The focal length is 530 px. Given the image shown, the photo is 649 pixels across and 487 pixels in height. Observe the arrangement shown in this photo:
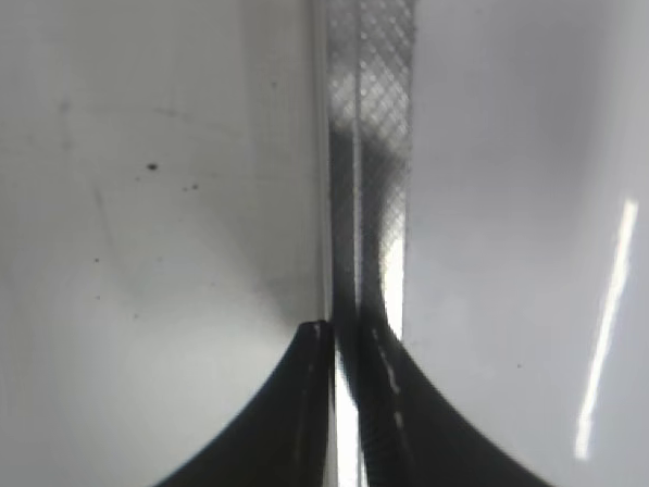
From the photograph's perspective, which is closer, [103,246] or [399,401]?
[399,401]

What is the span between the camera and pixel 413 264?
0.408 ft

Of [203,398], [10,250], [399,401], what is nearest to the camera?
[399,401]

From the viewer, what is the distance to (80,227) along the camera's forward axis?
11.0 centimetres

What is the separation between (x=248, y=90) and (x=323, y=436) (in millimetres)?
67

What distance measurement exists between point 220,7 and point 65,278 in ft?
0.211

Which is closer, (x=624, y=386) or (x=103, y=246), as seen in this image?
(x=103, y=246)

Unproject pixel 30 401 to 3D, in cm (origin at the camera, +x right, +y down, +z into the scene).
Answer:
(-6.8, 3.6, 12.6)

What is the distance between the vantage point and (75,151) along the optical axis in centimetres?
10.3

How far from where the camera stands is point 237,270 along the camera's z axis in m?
0.121

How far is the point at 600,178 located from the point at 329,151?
63mm

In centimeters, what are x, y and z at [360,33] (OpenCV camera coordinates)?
(0.7, -4.0, 10.1)

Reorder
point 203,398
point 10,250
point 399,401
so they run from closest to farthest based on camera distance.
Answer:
point 399,401
point 10,250
point 203,398

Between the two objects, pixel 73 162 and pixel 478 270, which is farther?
pixel 478 270

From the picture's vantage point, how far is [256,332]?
12.8 cm

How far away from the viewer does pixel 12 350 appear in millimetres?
120

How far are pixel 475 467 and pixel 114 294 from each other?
0.082 meters

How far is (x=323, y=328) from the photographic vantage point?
11.3cm

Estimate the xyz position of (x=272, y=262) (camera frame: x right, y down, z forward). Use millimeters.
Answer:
(-12, 4, 121)

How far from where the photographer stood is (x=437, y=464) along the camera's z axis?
0.069m

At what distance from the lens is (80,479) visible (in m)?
0.138

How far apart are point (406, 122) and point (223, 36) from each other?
40 millimetres
